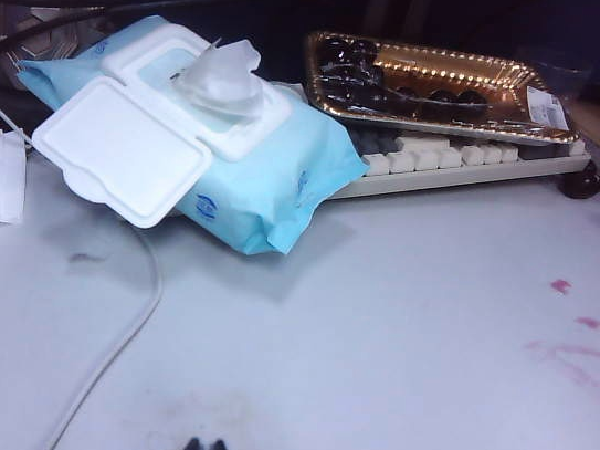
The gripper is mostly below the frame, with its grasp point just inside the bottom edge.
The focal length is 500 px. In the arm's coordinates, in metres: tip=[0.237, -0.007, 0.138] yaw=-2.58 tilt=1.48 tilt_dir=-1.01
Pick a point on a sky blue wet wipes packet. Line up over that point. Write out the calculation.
Sky blue wet wipes packet: at (225, 146)
Where the gripper would land: below the image
Offset right in the image ~ -0.008 m
Offset up in the image ~ 0.237 m
Image right, in the arm's axes = (cos(yaw), sin(yaw)) = (cos(-2.58), sin(-2.58)) = (-0.846, -0.533)
Image up, in the arm's axes = (-sin(yaw), cos(yaw)) = (0.533, -0.846)
Move = offset right * image right + offset up * image up = -0.008 * (-0.846, -0.533) + 0.237 * (0.533, -0.846) = (0.133, -0.196) m
Target = tip + move = (0.237, -0.007) + (0.133, -0.196) = (0.370, -0.203) m
Length of the move = sqrt(0.133**2 + (-0.196)**2) = 0.237 m
Already lined up (within 0.02 m)? 0.237 >= 0.02, so no
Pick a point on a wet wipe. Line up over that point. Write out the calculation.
Wet wipe: at (219, 73)
Where the gripper would land: below the image
Offset right in the image ~ -0.019 m
Offset up in the image ~ 0.295 m
Image right, in the arm's axes = (cos(yaw), sin(yaw)) = (cos(-2.58), sin(-2.58)) = (-0.846, -0.533)
Image up, in the arm's axes = (-sin(yaw), cos(yaw)) = (0.533, -0.846)
Move = offset right * image right + offset up * image up = -0.019 * (-0.846, -0.533) + 0.295 * (0.533, -0.846) = (0.173, -0.239) m
Target = tip + move = (0.237, -0.007) + (0.173, -0.239) = (0.410, -0.246) m
Length of the move = sqrt(0.173**2 + (-0.239)**2) = 0.295 m
Already lined up (within 0.02 m)? 0.295 >= 0.02, so no
